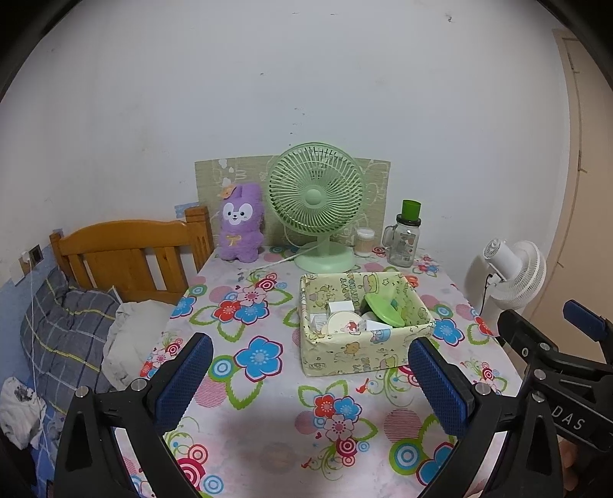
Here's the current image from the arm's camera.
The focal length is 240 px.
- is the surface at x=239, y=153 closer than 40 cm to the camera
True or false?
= False.
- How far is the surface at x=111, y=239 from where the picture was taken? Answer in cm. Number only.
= 66.6
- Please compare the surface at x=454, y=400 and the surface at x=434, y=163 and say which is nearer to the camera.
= surface at x=454, y=400
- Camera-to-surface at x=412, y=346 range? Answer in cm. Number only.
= 10.4
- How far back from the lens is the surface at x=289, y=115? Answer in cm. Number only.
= 56.3
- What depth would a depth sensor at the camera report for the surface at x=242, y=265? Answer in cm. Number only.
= 64.5
